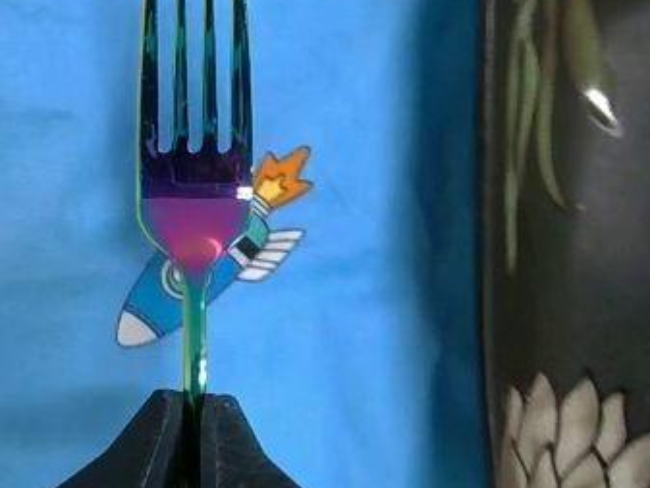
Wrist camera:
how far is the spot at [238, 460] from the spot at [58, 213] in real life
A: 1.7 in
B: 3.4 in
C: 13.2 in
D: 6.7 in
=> B
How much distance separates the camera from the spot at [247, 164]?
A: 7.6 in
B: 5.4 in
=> B
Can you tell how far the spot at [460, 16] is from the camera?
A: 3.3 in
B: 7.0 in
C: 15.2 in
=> B
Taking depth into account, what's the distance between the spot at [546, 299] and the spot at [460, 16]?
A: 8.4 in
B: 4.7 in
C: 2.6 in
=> C
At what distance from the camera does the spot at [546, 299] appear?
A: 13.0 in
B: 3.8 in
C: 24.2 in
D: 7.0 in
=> D
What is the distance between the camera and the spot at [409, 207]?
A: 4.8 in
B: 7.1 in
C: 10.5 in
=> B
